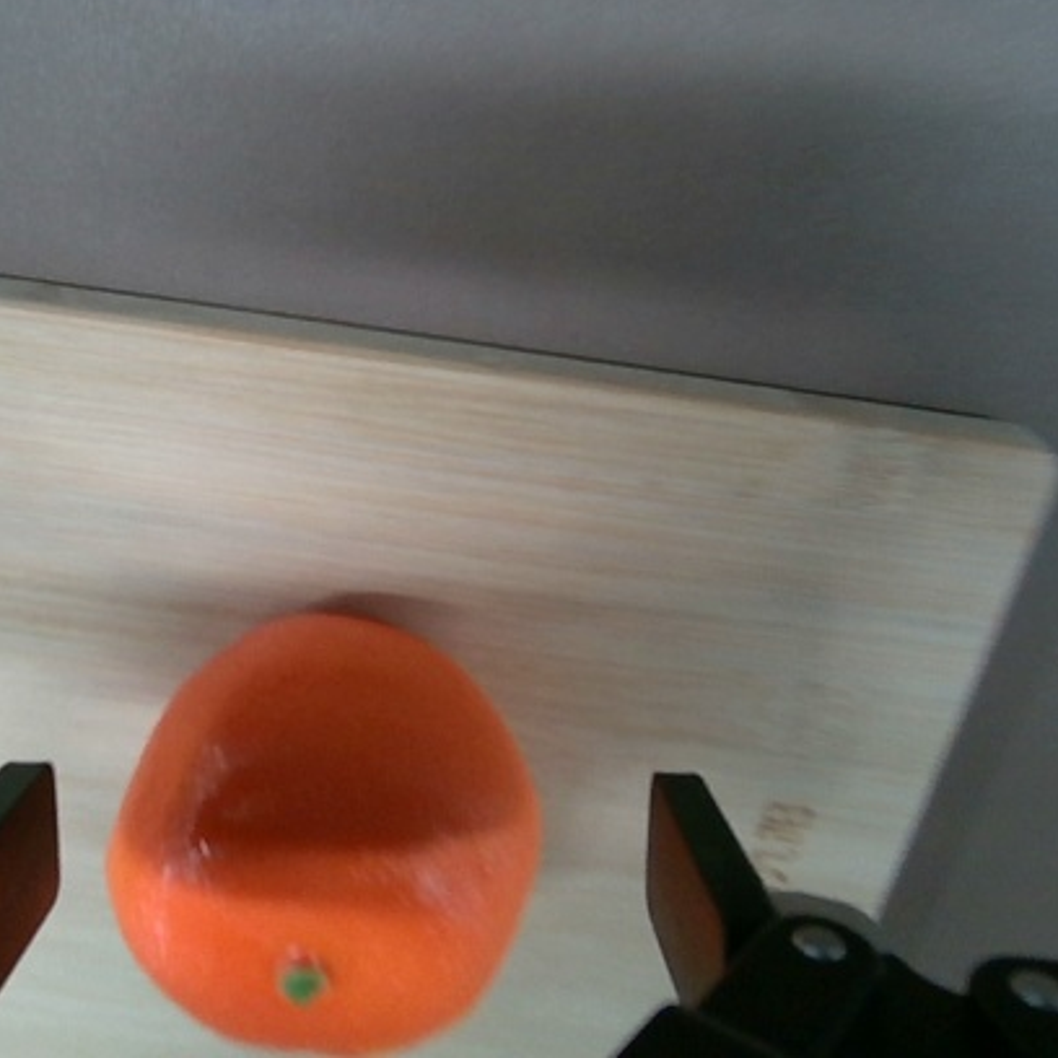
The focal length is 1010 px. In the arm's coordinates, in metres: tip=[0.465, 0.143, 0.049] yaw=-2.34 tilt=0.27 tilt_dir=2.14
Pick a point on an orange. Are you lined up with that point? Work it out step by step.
Orange: pixel (325, 844)
Going straight down, the gripper lands at: (354, 826)
Gap right in the image ≈ -0.003 m
Gap up in the image ≈ 0.007 m
Image right, in the arm's axes = (cos(yaw), sin(yaw)) = (cos(-2.34), sin(-2.34)) = (-0.696, -0.718)
Image up, in the arm's axes = (-sin(yaw), cos(yaw)) = (0.718, -0.696)
Move = gap right × image right + gap up × image up = -0.003 × (-0.696, -0.718) + 0.007 × (0.718, -0.696) = (0.007, -0.003) m
New position = tip + move = (0.465, 0.143) + (0.007, -0.003) = (0.472, 0.140) m
Length of the move = √(0.007² + (-0.003)²) = 0.008 m
Lined up (within 0.02 m)? 0.008 < 0.02, so yes
